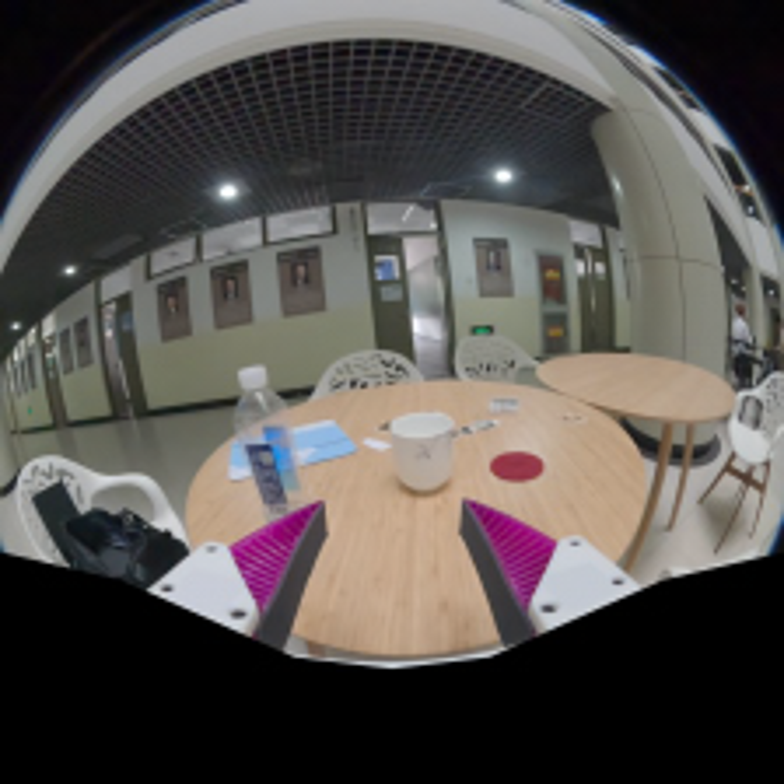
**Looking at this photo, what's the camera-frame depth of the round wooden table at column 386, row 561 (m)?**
Approximately 0.294 m

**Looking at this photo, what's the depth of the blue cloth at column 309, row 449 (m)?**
Approximately 0.593 m

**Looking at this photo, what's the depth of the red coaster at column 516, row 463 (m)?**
Approximately 0.460 m

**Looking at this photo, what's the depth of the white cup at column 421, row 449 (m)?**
Approximately 0.385 m

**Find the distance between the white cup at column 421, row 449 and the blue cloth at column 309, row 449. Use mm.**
Approximately 294 mm

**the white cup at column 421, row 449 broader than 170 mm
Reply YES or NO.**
NO

